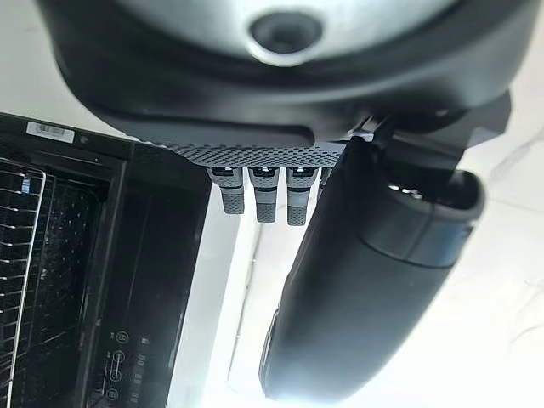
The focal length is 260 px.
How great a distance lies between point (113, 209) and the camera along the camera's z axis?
28.3cm

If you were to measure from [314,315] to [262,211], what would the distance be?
124 mm

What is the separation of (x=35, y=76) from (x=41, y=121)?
1.96 inches

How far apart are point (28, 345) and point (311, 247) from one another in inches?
16.57

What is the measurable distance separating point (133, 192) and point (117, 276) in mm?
94

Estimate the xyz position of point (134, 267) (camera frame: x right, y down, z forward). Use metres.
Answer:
(-0.164, 0.059, 0.283)

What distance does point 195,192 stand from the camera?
282 millimetres

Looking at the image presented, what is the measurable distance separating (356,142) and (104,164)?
32.4 centimetres

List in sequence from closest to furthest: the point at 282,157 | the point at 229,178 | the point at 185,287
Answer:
the point at 282,157
the point at 229,178
the point at 185,287

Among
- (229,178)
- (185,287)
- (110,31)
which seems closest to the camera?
(110,31)

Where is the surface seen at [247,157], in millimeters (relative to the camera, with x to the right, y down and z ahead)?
(-15, -24, 108)

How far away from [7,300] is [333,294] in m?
0.406

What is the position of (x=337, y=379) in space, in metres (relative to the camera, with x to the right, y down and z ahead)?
(0.017, 0.051, 0.080)

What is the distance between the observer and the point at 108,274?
0.933ft

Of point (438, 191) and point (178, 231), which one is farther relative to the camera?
point (178, 231)

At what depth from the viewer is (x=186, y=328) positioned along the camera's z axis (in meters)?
0.283

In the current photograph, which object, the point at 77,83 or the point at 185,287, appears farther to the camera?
the point at 185,287

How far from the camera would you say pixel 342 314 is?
2.61 inches

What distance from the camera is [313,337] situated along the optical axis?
73 mm

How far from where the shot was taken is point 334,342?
0.071 metres

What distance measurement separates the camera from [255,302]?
556mm

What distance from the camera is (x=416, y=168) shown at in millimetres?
56

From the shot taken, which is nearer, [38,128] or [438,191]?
[438,191]
